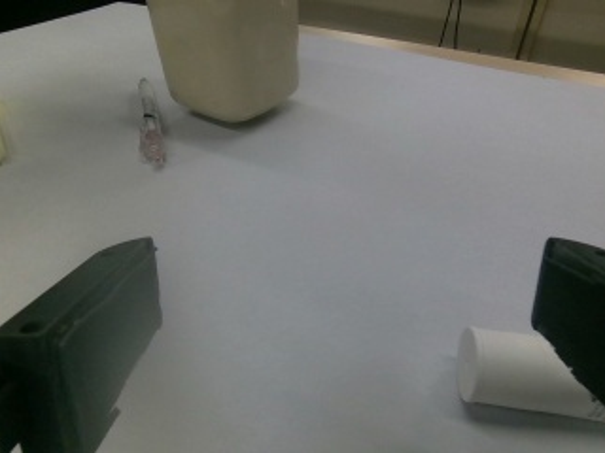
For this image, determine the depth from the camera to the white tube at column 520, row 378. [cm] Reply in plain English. Roughly 12.7 cm from the viewpoint.
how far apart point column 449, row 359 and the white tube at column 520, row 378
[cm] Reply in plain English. Roughly 3.0 cm.
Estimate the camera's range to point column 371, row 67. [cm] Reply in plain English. Roughly 38.4 cm.
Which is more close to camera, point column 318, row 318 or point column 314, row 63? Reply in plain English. Point column 318, row 318 is nearer the lens.
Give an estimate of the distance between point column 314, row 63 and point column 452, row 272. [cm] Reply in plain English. It's about 28.2 cm.
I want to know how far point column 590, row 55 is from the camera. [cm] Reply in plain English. The camera is 122.2 cm from point column 590, row 55.
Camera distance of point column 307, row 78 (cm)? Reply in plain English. It's about 36.7 cm away.
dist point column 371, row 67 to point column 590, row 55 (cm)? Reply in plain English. Looks like 122.0 cm.
